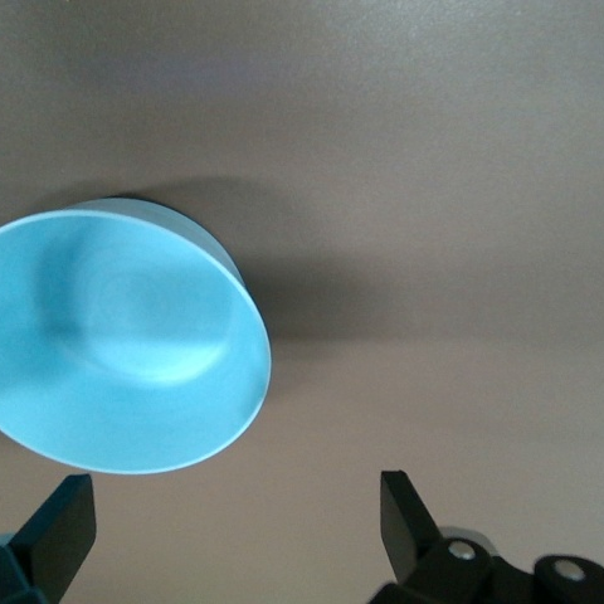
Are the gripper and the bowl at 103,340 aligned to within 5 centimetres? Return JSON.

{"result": false}

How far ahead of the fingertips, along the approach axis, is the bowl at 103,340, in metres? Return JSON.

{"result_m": 0.071}

